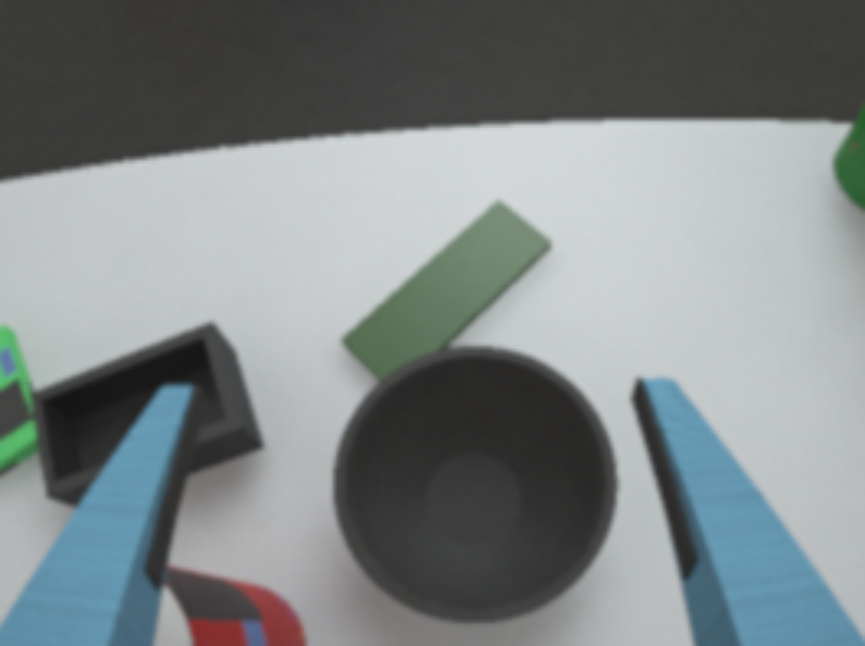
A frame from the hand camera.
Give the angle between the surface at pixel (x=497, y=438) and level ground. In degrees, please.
33

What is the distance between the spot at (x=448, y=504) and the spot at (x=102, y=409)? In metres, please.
0.163

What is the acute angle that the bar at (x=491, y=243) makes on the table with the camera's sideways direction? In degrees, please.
45

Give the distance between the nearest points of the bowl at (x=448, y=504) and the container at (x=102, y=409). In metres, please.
0.041

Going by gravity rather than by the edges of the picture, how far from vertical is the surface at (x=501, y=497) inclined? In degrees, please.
89

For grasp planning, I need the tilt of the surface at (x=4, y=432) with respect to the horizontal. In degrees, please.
1

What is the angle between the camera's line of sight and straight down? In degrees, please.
24

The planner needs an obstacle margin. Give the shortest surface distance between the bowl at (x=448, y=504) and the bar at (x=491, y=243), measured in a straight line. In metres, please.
0.017

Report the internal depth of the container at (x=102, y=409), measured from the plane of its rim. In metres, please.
0.029

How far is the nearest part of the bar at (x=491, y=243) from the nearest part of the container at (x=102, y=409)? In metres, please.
0.047

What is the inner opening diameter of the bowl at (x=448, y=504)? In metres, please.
0.093

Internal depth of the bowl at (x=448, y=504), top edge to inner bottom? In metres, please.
0.042

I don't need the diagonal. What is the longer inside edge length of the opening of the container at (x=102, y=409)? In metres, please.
0.080

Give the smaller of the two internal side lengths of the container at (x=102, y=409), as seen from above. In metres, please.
0.038

